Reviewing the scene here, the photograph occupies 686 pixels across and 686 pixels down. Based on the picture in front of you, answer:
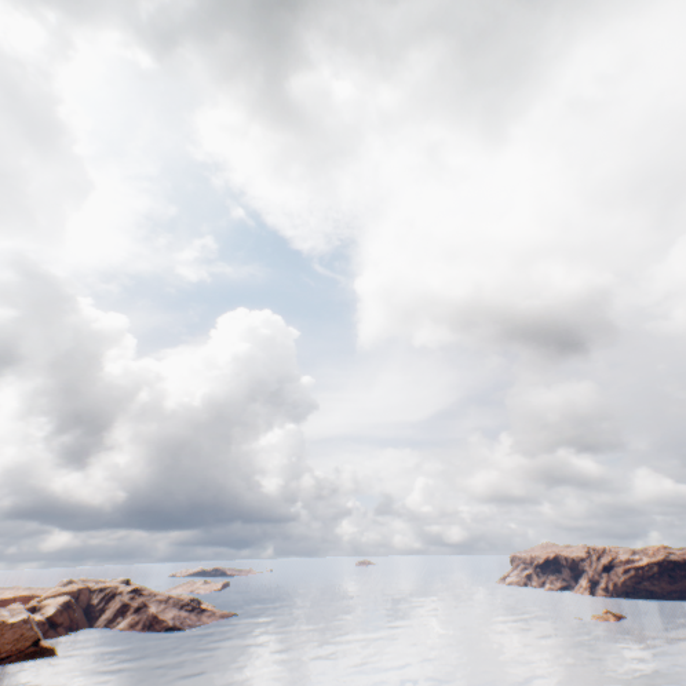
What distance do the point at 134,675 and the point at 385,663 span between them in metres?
43.5

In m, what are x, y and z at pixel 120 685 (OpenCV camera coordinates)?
(-35.15, 56.22, 75.10)

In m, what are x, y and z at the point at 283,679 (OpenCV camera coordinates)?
(-9.11, 55.99, 74.23)

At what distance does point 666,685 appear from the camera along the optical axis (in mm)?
63706

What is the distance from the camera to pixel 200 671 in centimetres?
8074

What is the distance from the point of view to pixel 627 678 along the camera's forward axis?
67.2 m

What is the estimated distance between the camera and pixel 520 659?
7969 cm

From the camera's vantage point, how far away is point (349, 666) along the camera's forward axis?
8018 centimetres

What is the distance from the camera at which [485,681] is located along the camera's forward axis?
226 ft

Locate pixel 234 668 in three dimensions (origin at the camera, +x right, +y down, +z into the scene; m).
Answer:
(-18.50, 59.13, 81.51)

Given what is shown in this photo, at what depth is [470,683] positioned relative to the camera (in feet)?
223

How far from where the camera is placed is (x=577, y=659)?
257ft

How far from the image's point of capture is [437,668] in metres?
76.3
